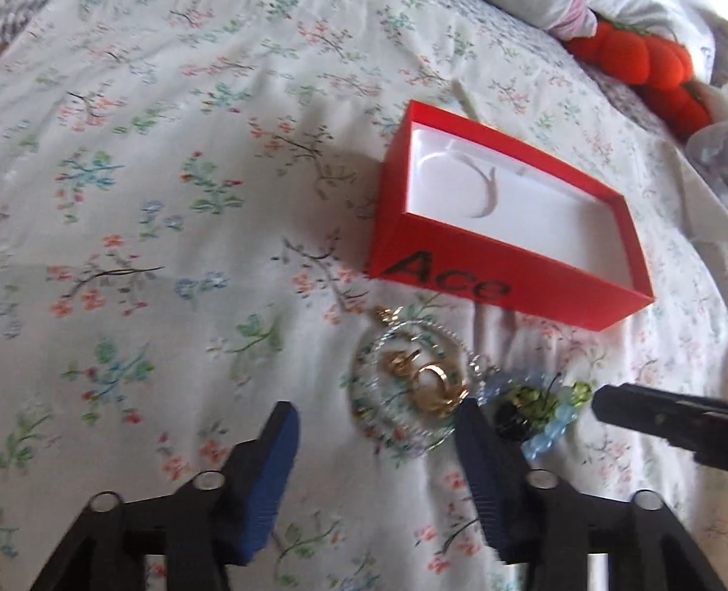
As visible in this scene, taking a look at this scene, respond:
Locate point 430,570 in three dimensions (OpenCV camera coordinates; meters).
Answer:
(0.029, 0.127, 0.134)

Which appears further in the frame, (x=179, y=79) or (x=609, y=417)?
(x=179, y=79)

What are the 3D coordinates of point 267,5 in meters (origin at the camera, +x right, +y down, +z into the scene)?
(-0.110, -0.319, 0.303)

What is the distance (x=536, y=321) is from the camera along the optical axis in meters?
0.22

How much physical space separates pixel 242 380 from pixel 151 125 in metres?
0.18

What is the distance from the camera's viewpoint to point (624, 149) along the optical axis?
16.36 inches

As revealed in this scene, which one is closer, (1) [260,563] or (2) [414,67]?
(1) [260,563]

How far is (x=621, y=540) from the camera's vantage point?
0.167ft

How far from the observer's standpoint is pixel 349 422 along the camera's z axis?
6.41 inches

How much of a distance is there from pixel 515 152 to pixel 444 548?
0.23 meters

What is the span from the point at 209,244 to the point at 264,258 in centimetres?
2.9

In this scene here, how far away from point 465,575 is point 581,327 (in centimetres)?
18.2

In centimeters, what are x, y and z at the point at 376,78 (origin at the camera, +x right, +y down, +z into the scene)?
(1.0, -21.3, 31.7)

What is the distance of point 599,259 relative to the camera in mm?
211

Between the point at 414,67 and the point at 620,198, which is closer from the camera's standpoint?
the point at 620,198

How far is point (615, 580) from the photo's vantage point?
45 mm

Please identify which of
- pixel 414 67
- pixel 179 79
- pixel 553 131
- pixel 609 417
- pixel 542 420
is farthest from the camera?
pixel 553 131

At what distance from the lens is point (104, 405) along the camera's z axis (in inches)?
4.90

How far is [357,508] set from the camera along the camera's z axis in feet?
0.47

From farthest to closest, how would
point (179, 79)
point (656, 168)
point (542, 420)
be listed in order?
1. point (656, 168)
2. point (179, 79)
3. point (542, 420)

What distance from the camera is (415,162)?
204mm

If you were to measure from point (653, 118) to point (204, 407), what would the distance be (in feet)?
3.01

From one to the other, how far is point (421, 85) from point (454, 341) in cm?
28.1
